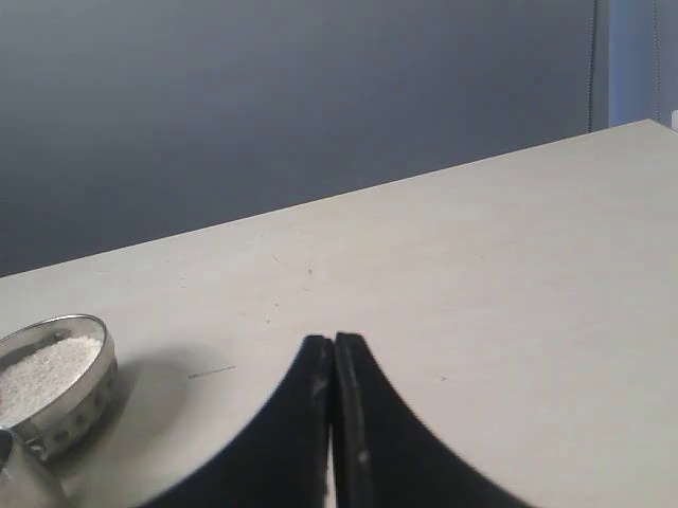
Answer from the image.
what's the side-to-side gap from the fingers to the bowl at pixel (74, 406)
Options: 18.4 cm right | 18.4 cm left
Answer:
18.4 cm left
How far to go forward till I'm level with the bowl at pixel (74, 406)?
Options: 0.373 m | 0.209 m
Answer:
0.209 m
